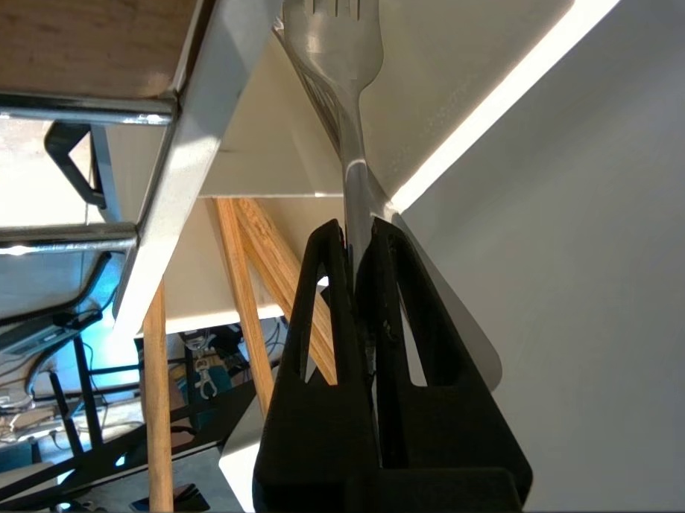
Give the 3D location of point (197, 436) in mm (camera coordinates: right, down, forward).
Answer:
(-111, 137, 355)

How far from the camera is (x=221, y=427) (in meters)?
0.36

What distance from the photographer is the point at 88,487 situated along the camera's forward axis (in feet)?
1.10

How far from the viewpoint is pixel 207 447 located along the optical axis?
0.35m

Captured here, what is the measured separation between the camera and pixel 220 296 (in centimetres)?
18.0

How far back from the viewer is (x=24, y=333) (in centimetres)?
120.0

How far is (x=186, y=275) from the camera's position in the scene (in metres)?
0.18

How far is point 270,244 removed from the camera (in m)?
0.18

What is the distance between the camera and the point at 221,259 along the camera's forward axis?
0.18 meters

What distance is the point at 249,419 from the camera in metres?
0.37
